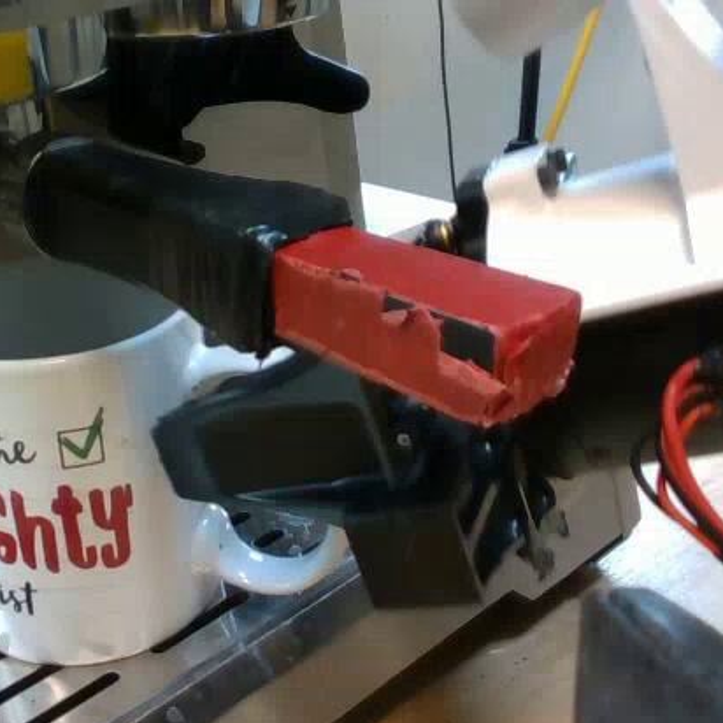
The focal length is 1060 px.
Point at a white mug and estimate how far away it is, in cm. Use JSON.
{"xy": [44, 367], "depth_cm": 26.4}
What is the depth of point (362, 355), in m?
0.165
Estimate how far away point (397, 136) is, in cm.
158.4
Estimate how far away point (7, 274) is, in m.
0.321
